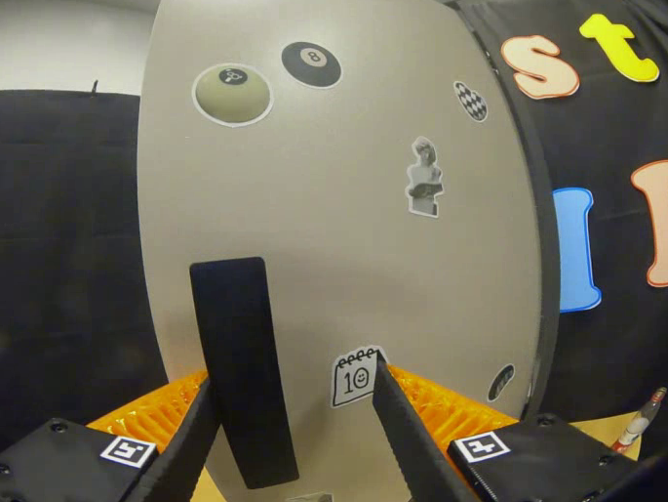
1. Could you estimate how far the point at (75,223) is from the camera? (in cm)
Roughly 70cm.
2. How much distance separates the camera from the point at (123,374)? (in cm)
Roughly 75cm.
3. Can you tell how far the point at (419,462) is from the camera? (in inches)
Roughly 3in.
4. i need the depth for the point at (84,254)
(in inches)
Roughly 28in.
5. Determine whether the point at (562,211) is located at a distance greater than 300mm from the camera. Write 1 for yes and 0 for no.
1
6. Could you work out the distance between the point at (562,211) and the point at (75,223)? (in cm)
Roughly 121cm.
